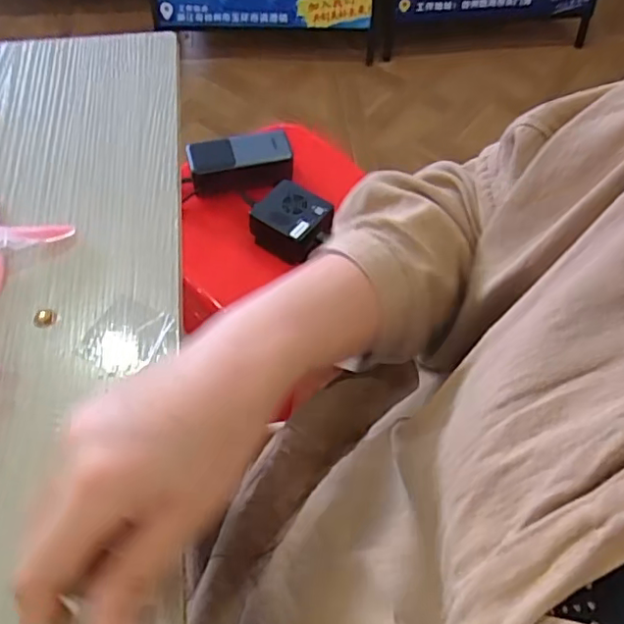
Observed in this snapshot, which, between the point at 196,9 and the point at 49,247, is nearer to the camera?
the point at 49,247

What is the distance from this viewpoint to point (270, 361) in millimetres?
249

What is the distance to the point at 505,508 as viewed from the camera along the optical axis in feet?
0.668

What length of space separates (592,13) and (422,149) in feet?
2.117

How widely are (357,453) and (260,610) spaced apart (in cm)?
10.8

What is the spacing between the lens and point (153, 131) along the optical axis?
41.5 centimetres

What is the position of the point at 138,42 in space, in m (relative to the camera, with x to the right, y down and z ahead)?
(-0.134, -0.209, 0.461)

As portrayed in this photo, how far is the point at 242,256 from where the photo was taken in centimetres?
69.5

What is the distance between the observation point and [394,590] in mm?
277

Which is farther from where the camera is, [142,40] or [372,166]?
[372,166]

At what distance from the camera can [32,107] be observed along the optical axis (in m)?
0.433

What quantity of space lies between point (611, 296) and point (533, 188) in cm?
9.8

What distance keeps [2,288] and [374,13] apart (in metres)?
1.504

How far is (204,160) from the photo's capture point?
27.71 inches

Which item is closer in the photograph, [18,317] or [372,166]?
[18,317]

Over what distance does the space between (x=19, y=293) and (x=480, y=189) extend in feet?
0.893

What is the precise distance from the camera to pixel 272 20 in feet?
5.092

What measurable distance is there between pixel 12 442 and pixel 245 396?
5.39 inches

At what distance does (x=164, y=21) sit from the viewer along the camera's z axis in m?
1.541

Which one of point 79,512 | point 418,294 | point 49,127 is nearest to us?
point 79,512

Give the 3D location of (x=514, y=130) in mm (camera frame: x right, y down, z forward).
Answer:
(107, -96, 313)

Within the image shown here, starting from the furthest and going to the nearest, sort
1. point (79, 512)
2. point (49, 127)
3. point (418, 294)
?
point (49, 127) → point (418, 294) → point (79, 512)

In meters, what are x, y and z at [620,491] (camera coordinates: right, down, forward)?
(0.091, 0.053, 0.175)
